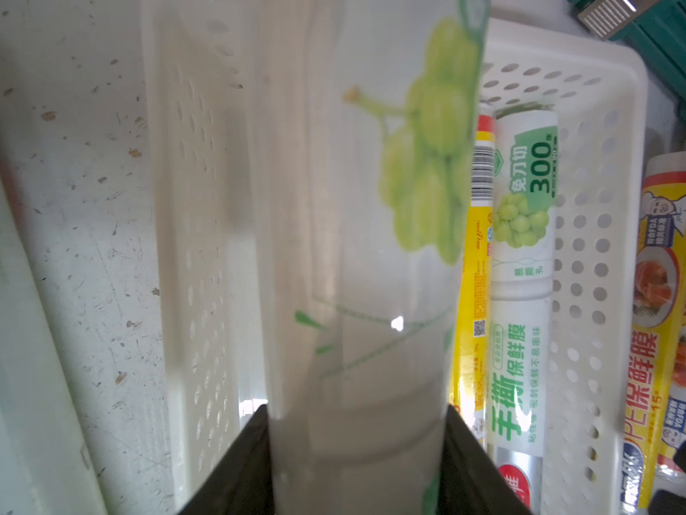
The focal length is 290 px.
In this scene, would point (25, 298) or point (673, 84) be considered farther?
point (673, 84)

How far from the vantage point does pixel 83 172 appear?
176 mm

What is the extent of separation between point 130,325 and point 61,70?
14.3 cm

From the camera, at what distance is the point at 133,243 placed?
0.18 m

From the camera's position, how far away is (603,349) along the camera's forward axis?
184 millimetres

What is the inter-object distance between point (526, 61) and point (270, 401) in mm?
190

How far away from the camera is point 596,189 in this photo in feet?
0.60

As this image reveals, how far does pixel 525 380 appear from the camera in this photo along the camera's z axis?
0.20 meters

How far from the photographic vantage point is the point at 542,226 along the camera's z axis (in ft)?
0.62

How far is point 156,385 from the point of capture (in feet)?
0.64

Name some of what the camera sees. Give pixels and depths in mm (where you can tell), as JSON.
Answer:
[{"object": "white basket", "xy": [582, 249], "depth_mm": 190}, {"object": "grape-labelled plastic wrap roll", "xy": [368, 222]}]

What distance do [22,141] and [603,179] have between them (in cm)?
35.0

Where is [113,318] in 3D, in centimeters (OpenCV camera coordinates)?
(-14.2, 3.6, 18.6)

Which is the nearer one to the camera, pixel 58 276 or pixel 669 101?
pixel 58 276

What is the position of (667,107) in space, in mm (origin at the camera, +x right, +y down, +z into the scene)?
(311, -135, 259)

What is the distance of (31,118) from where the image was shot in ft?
0.56

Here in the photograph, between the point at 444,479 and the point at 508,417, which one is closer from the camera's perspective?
the point at 444,479

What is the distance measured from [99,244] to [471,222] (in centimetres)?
23.3
